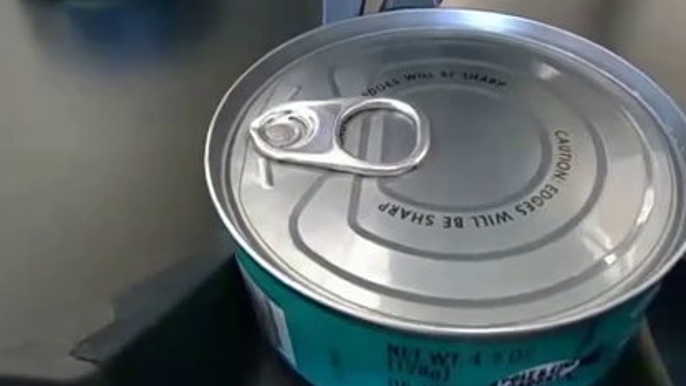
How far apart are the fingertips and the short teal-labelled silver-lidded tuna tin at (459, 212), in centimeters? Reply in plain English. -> The short teal-labelled silver-lidded tuna tin at (459, 212) is located 3.0 cm from the end effector's fingertips.
